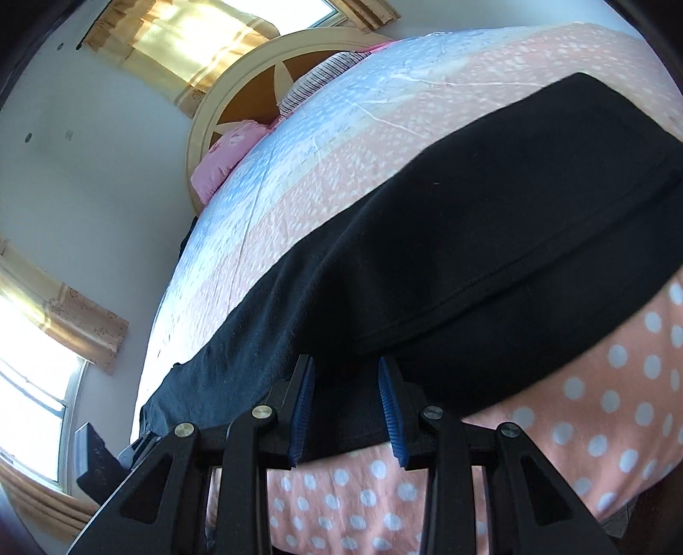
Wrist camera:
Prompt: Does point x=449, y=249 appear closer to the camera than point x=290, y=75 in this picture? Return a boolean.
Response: True

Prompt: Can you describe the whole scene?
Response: A gripper with two blue-padded fingers reaches toward a black piece of clothing or fabric spread across a bed. The bed has a pastel cover with white polka dots along its side, and pillows rest near a rounded headboard. Behind it are pale walls and bright windows with light patterned curtains.

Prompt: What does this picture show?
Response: It shows a robotic or hand-held gripper in front of a dark garment or cloth lying on a bed in a sunlit bedroom.

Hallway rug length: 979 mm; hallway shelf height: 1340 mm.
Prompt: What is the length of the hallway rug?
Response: 979 mm

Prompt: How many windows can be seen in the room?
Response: Two windows can be seen.

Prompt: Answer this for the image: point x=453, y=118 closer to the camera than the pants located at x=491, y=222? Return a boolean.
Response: False

